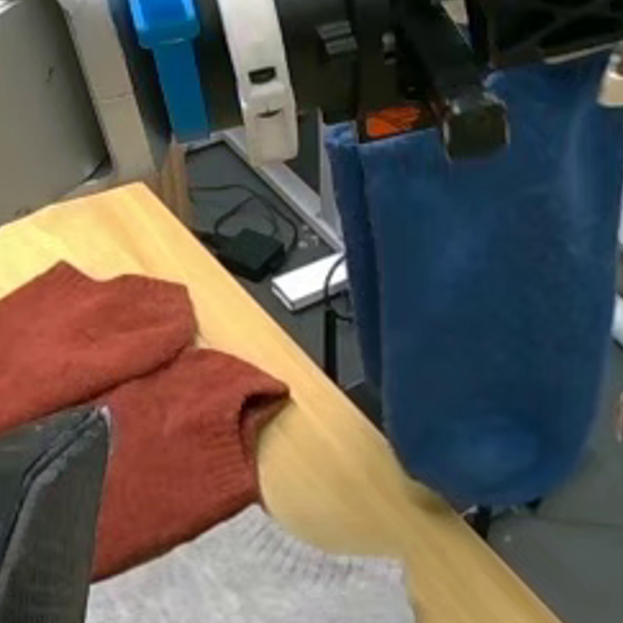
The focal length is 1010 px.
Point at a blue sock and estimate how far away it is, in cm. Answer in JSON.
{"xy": [488, 275], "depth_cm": 29.8}
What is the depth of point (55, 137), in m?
0.20
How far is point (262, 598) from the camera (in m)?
0.34
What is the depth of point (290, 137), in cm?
20.2
